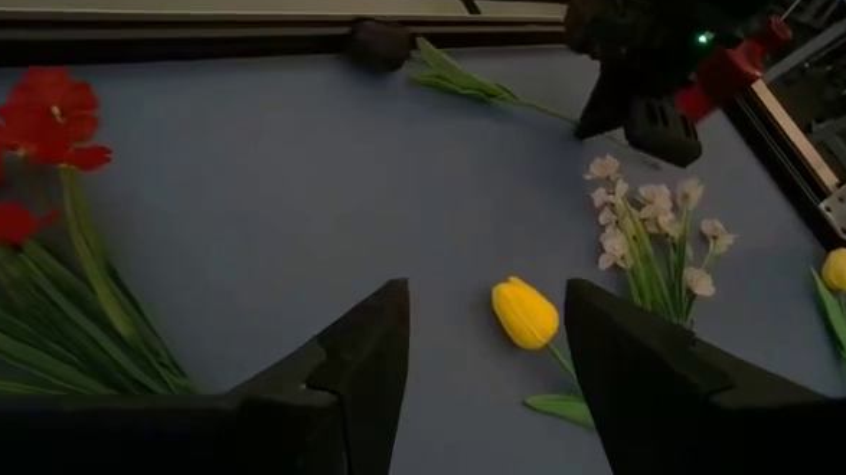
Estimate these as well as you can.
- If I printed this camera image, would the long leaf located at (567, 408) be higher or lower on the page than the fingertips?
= lower
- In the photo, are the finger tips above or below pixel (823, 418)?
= above
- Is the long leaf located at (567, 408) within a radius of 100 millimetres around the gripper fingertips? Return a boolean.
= false
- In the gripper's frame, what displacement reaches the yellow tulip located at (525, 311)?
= 37 millimetres to the right, 95 millimetres down and 153 millimetres forward
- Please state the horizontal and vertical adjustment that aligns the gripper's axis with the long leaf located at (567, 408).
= 65 millimetres to the right and 157 millimetres down
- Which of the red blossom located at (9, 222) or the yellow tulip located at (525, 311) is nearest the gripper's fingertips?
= yellow tulip
